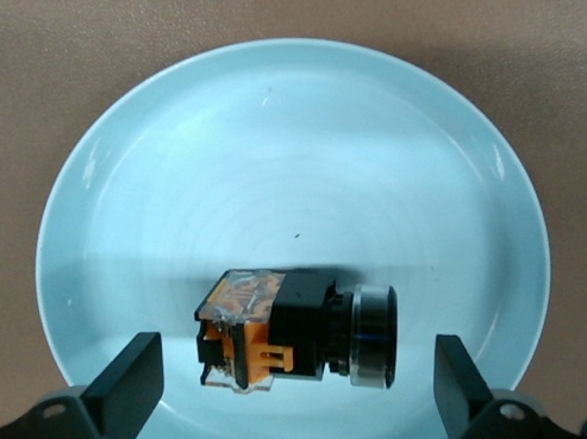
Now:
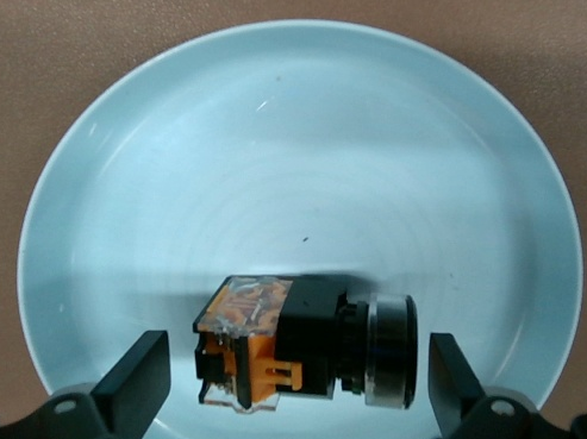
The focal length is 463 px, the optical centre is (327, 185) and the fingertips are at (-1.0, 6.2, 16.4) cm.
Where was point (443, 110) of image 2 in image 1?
[421, 117]
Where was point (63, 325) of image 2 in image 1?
[76, 317]
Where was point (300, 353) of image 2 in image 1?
[292, 339]
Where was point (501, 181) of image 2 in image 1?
[476, 182]
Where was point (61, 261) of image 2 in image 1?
[74, 257]
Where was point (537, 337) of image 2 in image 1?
[512, 325]
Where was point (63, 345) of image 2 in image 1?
[76, 335]
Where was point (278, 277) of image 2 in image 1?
[272, 271]
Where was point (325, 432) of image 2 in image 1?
[316, 412]
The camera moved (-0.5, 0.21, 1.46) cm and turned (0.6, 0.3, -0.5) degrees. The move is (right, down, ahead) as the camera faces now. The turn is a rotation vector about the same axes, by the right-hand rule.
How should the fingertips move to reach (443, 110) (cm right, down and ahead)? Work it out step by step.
Same point in image 1: (421, 117)
Lens distortion: small
Corrected for the turn = (421, 117) rotated by (-0.6, -0.3, 0.5) degrees = (419, 123)
Disparity in x = 419 − 443 = -24 px
Pixels from centre = 419 − 327 = 92 px
Depth = (focal length × move right − pixels from centre × move ahead) ÷ disparity = (463 × (-0.5) − 92 × 1.46) ÷ (-24) = (-231.5 − 134.32) ÷ (-24) = -365.82 ÷ (-24) = 15.2 cm
Right of the camera = (x − centre x) × depth ÷ focal length = (443 − 327) × 15.2 ÷ 463 = 3.8 cm
Down from the camera = (y − centre y) × depth ÷ focal length = (110 − 185) × 15.2 ÷ 463 = -2.5 cm
From the fingertips = (right, down, depth) − fingertips = (3.8, -2.5, 15.2) − (-1.0, 6.2, 16.4) = (4.8, -8.7, -1.2) cm
Between the fingers? no
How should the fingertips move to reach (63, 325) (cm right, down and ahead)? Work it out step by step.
Same point in image 1: (76, 317)
Lens distortion: small
Corrected for the turn = (76, 317) rotated by (-0.6, -0.3, 0.5) degrees = (71, 320)
Disparity in x = 71 − 63 = 8 px, too small to triangulate
Estimated depth ≈ 15.9 cm
Right of the camera = (x − centre x) × depth ÷ focal length = (63 − 327) × 15.9 ÷ 463 = -9.1 cm
Down from the camera = (y − centre y) × depth ÷ focal length = (325 − 185) × 15.9 ÷ 463 = 4.8 cm
From the fingertips = (right, down, depth) − fingertips = (-9.1, 4.8, 15.9) − (-1.0, 6.2, 16.4) = (-8.1, -1.4, -0.5) cm
Between the fingers? no
